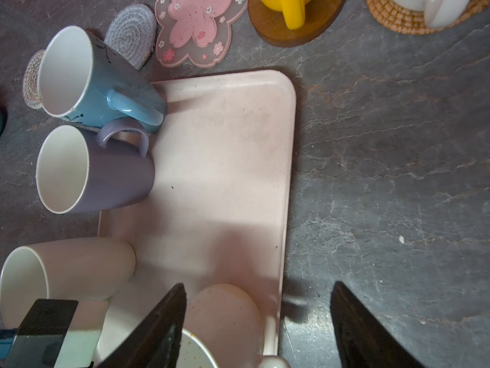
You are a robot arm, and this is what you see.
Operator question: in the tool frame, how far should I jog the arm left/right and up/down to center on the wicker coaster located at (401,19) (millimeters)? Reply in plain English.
To center the wicker coaster located at (401,19) on the tool axis, the gripper moves 135 mm right and 127 mm up.

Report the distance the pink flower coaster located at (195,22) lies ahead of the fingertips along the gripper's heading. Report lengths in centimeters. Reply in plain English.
The approach-axis offset between the TCP and the pink flower coaster located at (195,22) is 27.4 cm.

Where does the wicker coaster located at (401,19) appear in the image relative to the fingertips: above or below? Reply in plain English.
In the image, the wicker coaster located at (401,19) is above the fingertips.

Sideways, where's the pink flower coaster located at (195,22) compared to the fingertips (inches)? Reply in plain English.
Compared with the fingertips, the pink flower coaster located at (195,22) sits off to the side by 3.3 in left.

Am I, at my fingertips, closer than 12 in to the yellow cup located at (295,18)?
Yes.

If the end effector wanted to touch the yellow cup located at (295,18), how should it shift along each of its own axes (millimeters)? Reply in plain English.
The hand-frame displacement from the fingertips to the yellow cup located at (295,18) is 32 mm right, 124 mm up and 153 mm forward.

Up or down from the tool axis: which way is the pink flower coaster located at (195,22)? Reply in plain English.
In the gripper's own frame, the vertical direction toward the pink flower coaster located at (195,22) is up.

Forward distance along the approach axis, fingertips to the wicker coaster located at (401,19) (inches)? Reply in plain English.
For the fingertips to be even with the wicker coaster located at (401,19), the arm must advance 6.8 in.

